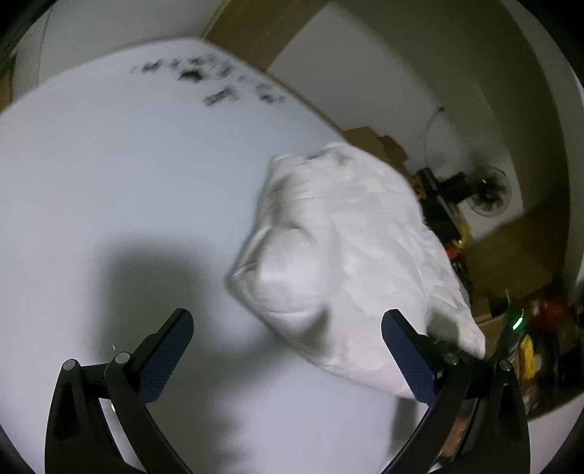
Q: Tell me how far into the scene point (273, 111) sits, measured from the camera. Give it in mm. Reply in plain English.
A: Approximately 354 millimetres.
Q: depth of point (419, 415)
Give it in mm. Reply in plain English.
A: Depth: 231 millimetres.
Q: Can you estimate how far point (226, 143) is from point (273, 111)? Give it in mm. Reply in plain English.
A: Just about 168 millimetres.
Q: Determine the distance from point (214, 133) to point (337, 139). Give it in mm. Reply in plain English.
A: Estimated: 343 millimetres.
